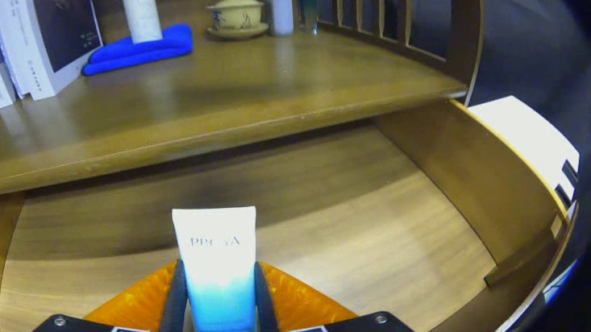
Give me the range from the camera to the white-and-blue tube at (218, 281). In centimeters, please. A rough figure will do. Approximately 12 cm.
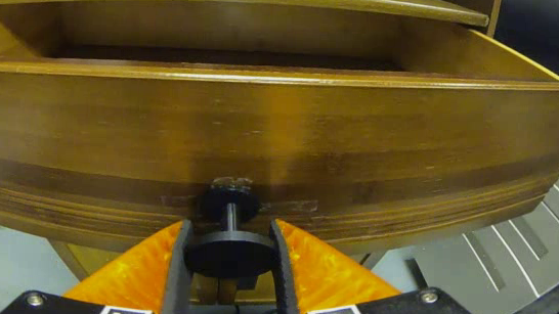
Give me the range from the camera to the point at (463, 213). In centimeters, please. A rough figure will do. Approximately 19 cm.
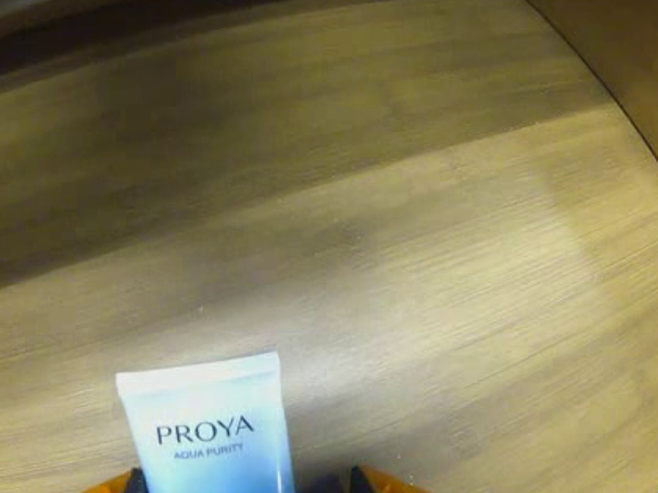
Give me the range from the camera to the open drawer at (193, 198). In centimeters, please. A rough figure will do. Approximately 17 cm.
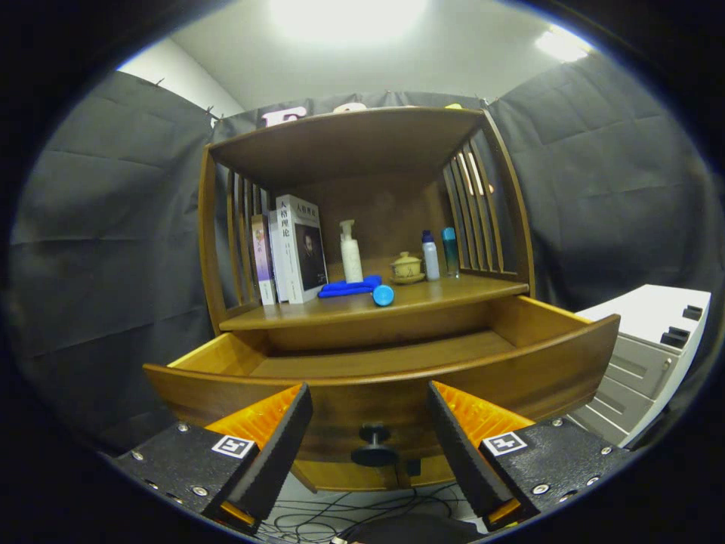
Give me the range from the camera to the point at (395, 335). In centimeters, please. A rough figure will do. Approximately 48 cm.
